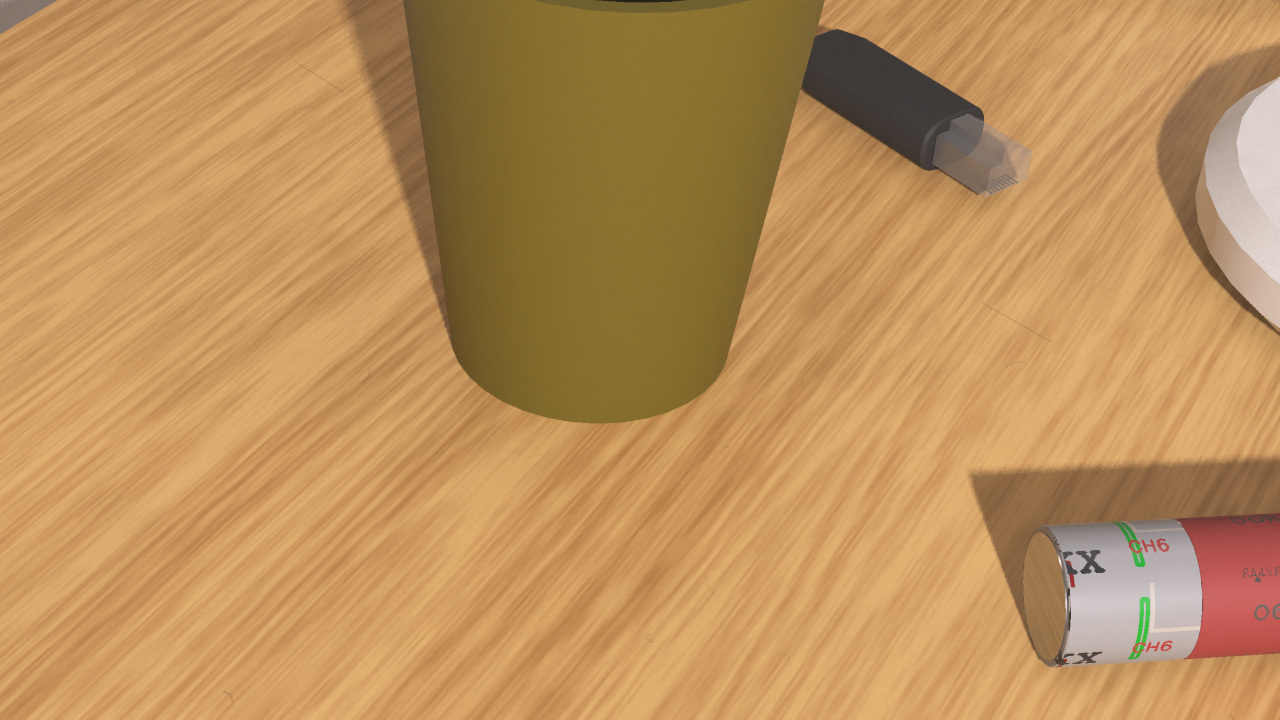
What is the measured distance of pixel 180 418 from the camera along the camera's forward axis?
14.60 inches

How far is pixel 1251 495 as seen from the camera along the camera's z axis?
1.223 ft

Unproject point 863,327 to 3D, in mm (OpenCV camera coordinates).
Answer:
(40, -6, 403)

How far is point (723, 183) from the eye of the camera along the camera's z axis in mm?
348

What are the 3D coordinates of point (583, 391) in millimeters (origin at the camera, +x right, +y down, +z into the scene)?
(-9, 5, 371)

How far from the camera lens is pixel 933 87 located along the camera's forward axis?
44.9cm

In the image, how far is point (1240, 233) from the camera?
410 millimetres

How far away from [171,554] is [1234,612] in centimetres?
15.9

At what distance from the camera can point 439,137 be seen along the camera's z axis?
35.2 centimetres

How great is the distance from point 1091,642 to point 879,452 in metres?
0.061

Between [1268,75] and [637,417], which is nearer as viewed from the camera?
[637,417]

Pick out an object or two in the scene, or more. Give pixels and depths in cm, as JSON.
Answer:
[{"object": "plug", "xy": [912, 113], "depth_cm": 44.2}]

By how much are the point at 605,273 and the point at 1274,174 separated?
0.141 m

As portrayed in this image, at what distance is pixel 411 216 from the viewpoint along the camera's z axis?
422 mm

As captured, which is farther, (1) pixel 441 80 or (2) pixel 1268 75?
(2) pixel 1268 75

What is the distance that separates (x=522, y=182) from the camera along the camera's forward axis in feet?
1.127

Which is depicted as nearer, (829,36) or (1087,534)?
(1087,534)

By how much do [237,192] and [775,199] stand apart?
102 millimetres
